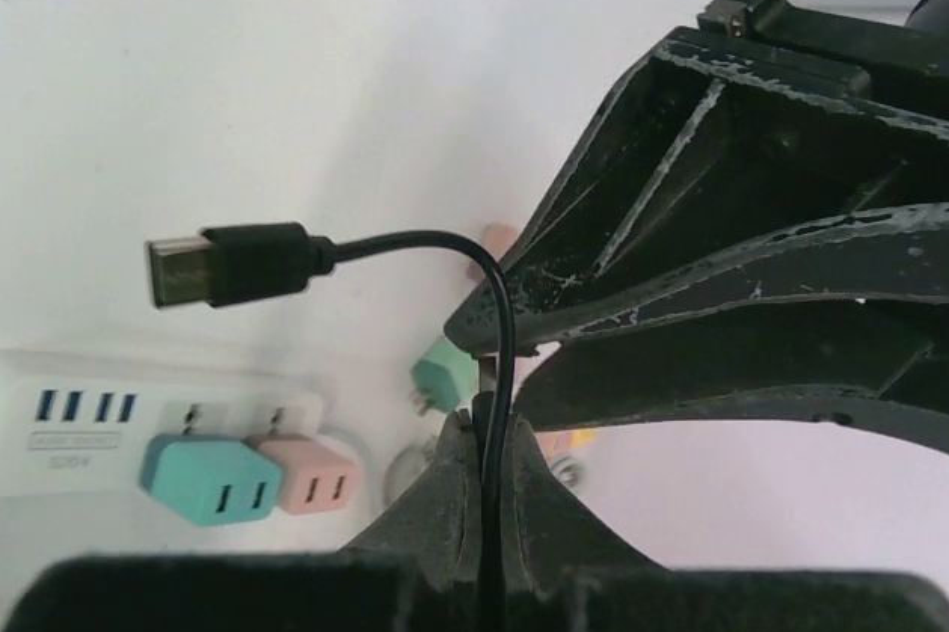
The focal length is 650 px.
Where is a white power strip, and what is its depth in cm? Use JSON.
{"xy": [59, 420], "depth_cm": 25.1}
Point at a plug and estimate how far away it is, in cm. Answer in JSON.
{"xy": [211, 478], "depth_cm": 26.4}
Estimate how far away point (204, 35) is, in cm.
28.4
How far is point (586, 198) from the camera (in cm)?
15.3
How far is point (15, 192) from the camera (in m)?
0.243
